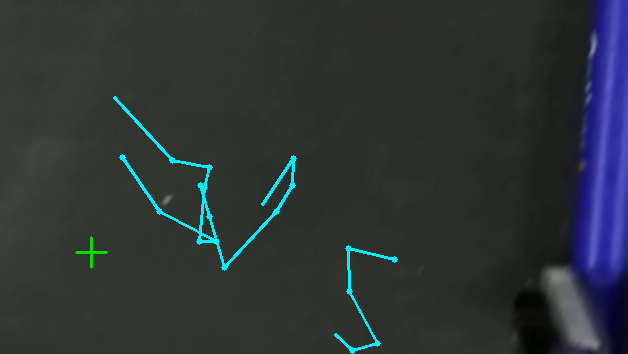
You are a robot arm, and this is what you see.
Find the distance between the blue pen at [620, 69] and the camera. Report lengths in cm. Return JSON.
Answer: {"estimate_cm": 14.4}
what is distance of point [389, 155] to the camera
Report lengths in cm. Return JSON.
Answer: {"estimate_cm": 16.1}
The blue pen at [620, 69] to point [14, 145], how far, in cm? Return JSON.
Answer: {"estimate_cm": 12.2}
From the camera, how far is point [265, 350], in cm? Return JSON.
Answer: {"estimate_cm": 17.3}
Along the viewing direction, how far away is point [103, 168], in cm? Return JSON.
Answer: {"estimate_cm": 17.0}
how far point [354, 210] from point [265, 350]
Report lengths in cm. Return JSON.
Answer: {"estimate_cm": 3.7}
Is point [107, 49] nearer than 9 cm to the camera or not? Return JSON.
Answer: {"estimate": false}
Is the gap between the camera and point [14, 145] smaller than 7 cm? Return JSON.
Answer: {"estimate": false}
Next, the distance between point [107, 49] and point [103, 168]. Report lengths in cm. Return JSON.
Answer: {"estimate_cm": 2.4}
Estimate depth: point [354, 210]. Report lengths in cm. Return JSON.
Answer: {"estimate_cm": 16.5}
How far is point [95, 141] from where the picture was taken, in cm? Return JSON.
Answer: {"estimate_cm": 16.9}
